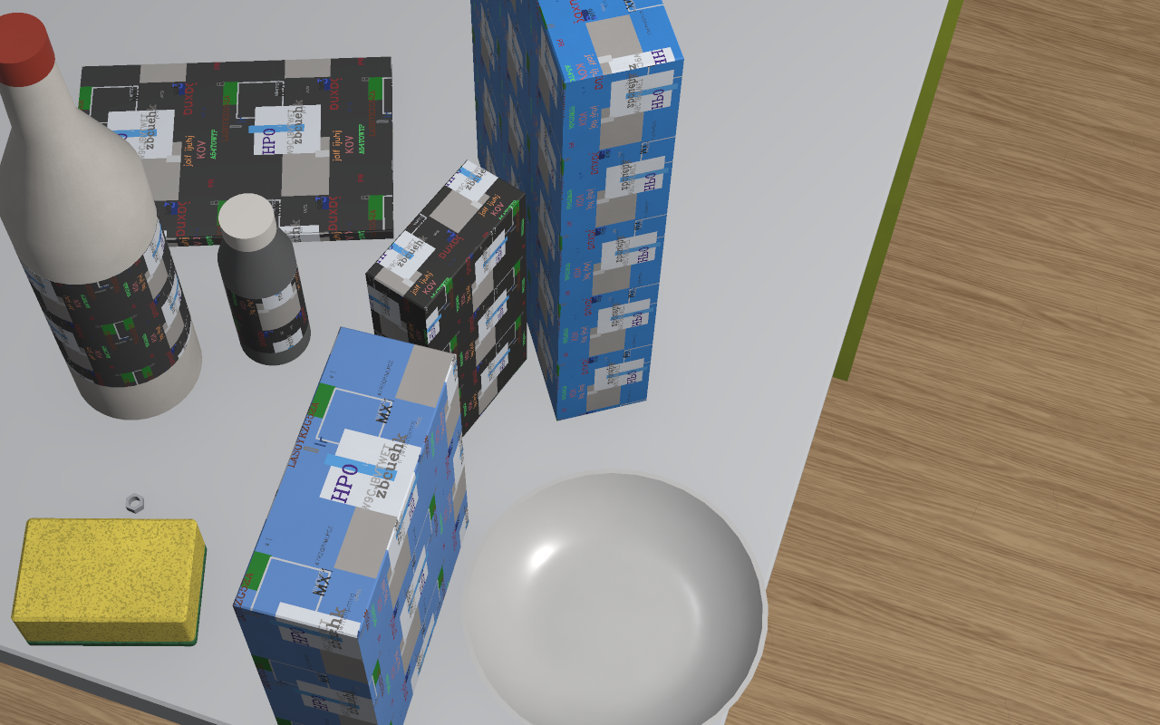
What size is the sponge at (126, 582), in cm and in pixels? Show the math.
Real span ~ 9.8 cm
Edge pixels: (16, 582), (203, 582)
Span in the image = 203 - 16 = 187 px
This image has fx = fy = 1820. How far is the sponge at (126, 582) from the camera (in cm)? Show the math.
Distance = focal length * real span / span in the image = 1820 * 9.8 / 187 = 95.4 cm
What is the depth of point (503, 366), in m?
1.07
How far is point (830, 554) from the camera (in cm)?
183.9
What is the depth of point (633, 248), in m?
0.94
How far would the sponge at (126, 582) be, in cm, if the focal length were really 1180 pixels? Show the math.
Distance = focal length * real span / span in the image = 1180 * 9.8 / 187 = 61.8 cm
